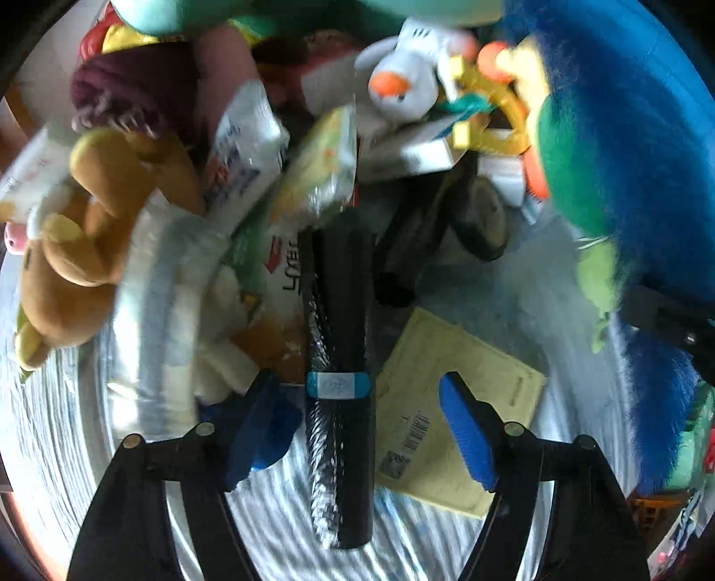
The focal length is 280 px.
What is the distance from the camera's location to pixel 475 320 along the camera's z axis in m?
0.165

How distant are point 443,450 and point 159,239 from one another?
0.548 ft

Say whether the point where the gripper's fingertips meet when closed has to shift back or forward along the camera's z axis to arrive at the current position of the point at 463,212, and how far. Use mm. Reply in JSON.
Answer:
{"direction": "forward", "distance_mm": 28}

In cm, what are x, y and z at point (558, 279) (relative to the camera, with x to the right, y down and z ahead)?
(16.3, -1.7, 17.7)

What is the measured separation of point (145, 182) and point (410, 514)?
23.1cm

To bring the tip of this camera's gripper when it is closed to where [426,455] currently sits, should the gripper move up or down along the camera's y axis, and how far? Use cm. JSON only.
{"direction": "down", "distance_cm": 4.9}

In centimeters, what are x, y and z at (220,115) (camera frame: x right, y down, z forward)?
(-9.3, -12.7, 14.1)

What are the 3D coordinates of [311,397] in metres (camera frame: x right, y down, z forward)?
(-0.018, 0.039, 0.105)

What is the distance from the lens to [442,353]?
0.482 feet

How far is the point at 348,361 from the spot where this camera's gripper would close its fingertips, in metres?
0.025

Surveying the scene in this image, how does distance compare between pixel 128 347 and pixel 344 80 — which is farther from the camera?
pixel 344 80

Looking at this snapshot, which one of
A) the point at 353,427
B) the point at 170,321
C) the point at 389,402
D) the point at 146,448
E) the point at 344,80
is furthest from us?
the point at 344,80

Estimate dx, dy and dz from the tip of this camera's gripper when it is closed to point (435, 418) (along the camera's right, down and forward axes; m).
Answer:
(0.043, 0.029, 0.004)

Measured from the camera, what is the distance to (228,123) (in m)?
0.132

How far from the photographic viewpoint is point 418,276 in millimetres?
154

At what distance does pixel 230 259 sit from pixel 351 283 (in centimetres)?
8.4

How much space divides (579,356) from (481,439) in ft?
0.516

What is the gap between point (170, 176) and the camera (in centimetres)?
11.6

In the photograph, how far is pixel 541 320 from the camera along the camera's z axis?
0.167 meters

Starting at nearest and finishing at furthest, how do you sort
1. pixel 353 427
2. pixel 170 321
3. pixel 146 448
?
pixel 146 448 → pixel 170 321 → pixel 353 427

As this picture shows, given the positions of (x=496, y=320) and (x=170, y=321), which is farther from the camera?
(x=496, y=320)

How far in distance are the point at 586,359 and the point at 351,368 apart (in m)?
0.189

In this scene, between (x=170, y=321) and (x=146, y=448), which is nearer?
(x=146, y=448)

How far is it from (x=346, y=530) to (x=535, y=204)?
0.252 meters

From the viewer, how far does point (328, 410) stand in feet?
0.337

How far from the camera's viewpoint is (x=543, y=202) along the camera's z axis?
0.594 ft

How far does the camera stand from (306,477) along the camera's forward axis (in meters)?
0.129
